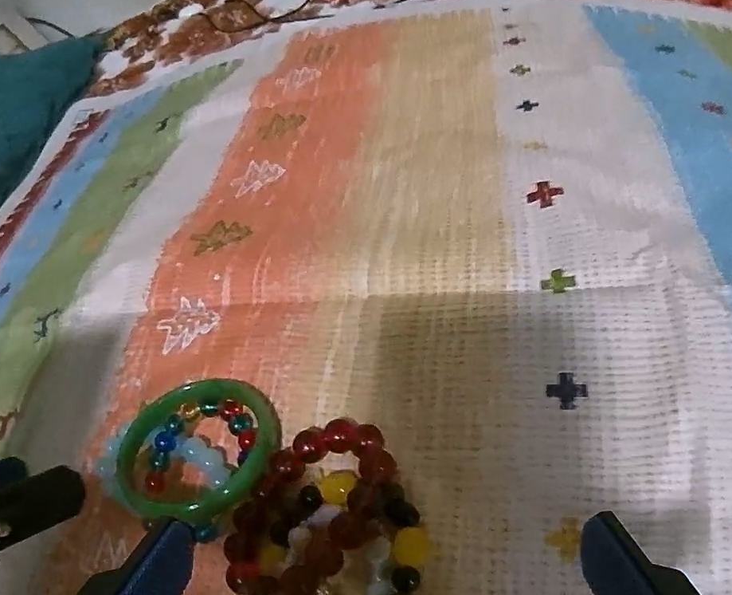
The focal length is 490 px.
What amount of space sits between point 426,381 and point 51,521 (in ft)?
0.50

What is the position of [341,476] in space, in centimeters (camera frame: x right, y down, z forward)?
(-1.0, 6.7, 17.6)

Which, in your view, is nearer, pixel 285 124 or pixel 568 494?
pixel 568 494

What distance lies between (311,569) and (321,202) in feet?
0.69

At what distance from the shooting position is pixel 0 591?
6.90 inches

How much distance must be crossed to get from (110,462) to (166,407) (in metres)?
0.05

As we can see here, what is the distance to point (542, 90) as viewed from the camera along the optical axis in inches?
12.73

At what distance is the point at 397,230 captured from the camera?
0.851ft

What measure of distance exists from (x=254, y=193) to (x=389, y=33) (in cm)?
26.1

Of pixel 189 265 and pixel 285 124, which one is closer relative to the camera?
pixel 189 265

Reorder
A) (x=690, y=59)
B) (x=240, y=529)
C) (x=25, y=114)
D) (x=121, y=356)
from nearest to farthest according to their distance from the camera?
(x=240, y=529) → (x=121, y=356) → (x=690, y=59) → (x=25, y=114)

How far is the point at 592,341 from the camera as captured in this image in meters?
0.18

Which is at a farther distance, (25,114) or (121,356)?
(25,114)

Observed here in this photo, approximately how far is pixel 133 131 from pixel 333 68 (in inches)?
9.51

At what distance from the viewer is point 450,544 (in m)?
0.15

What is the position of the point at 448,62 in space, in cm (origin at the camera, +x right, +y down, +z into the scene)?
(6.6, -20.4, 38.3)

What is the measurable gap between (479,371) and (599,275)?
7.3cm

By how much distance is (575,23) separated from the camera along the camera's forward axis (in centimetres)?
40.1

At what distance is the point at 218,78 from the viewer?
506 mm

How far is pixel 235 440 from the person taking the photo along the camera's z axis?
0.20 metres

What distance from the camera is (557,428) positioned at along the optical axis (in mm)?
166

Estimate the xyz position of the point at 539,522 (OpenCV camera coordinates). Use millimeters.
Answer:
(59, 75, 146)

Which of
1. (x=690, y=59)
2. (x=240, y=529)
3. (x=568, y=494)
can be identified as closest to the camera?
(x=568, y=494)
